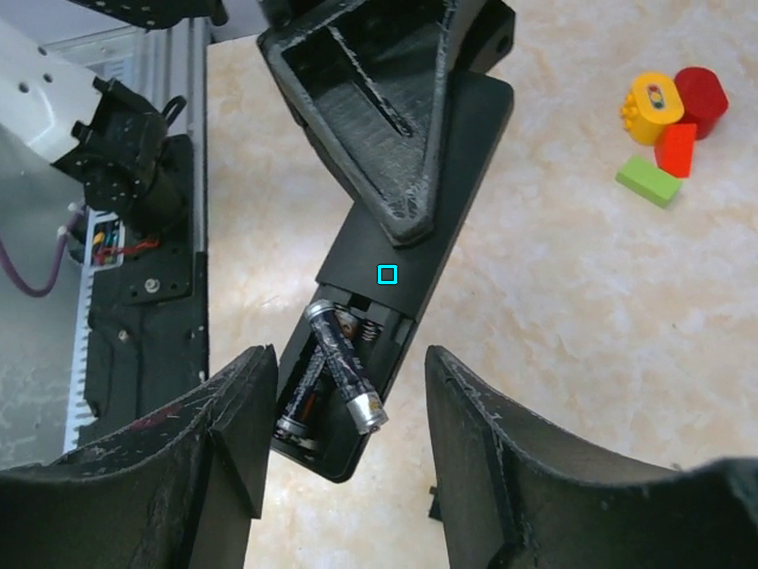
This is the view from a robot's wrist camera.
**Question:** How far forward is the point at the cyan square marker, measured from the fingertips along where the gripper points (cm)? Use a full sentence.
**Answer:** To be level with the point at the cyan square marker, the gripper must still advance 3.0 centimetres.

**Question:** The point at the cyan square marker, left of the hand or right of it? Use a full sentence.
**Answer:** Compared with the jaws, the point at the cyan square marker is off to the right.

